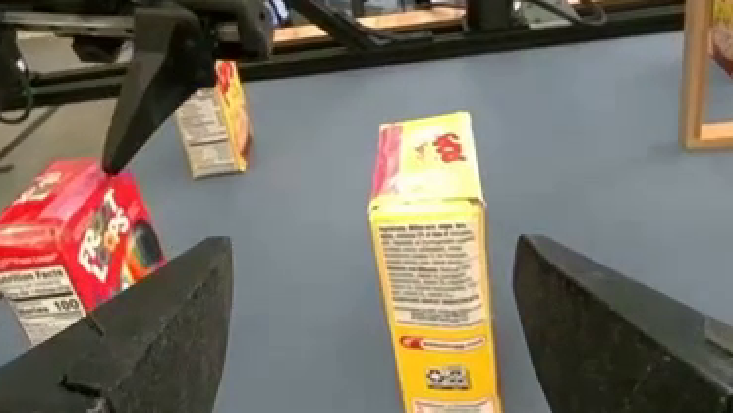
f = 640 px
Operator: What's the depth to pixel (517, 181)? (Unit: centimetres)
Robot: 46
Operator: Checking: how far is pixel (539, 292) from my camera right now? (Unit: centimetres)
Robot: 10
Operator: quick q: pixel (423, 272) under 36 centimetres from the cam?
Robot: Yes.
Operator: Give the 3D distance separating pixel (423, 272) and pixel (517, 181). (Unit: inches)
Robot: 9
